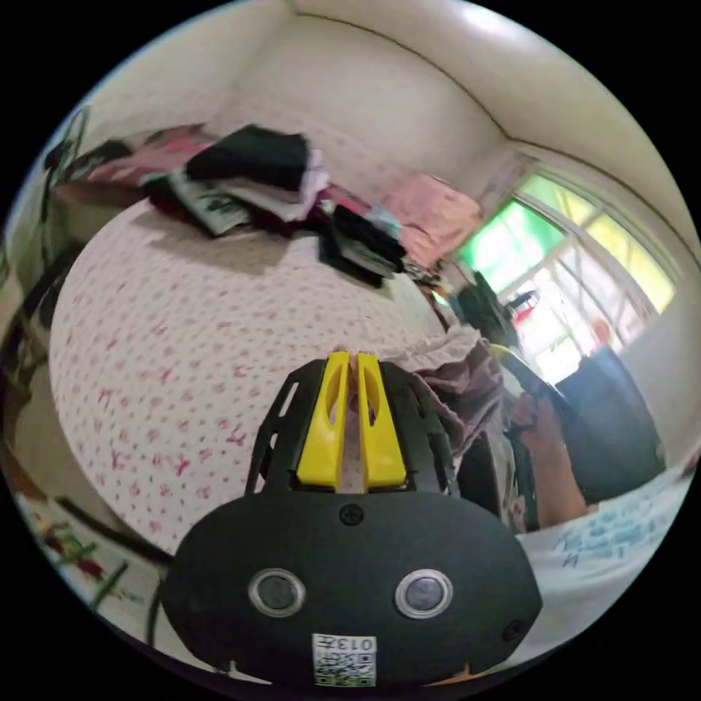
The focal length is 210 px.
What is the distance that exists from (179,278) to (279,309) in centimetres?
23.8

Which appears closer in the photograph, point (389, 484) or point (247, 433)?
point (389, 484)

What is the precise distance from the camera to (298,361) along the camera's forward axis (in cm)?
39.0

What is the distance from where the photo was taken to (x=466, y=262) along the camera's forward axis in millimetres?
2002

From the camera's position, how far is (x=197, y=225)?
41.3 cm

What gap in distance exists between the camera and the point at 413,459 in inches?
2.57

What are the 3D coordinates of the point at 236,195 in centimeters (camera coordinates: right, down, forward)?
(-31.0, -43.0, 39.6)

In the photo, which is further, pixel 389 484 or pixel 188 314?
pixel 188 314

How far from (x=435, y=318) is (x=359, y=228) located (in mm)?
606

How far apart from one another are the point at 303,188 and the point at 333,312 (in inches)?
12.99

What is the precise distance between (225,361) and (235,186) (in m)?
0.468

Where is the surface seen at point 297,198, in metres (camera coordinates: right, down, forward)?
(-0.141, -0.403, 0.422)

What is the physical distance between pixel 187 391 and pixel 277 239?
0.554 meters

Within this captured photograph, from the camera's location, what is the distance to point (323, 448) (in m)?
0.070

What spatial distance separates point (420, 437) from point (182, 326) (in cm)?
40.3

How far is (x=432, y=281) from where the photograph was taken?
1.484 metres

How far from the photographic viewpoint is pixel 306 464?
65 millimetres

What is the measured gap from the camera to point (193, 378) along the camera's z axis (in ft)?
0.854

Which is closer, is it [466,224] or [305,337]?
[305,337]

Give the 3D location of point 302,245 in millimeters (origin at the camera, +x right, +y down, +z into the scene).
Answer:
(-175, -387, 645)

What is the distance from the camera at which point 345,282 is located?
66.2 cm

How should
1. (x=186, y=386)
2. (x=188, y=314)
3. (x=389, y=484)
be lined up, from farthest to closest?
(x=188, y=314), (x=186, y=386), (x=389, y=484)

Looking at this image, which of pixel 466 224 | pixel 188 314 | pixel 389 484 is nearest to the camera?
pixel 389 484
